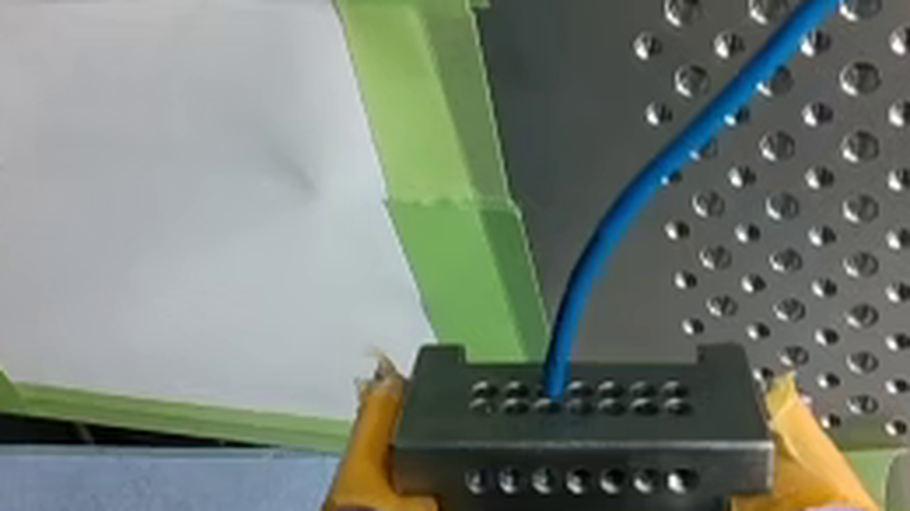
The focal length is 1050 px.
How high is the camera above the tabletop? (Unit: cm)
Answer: 22.1 cm
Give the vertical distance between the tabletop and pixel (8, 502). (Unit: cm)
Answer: 2.7 cm
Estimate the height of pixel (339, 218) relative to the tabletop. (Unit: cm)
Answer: 0.0 cm
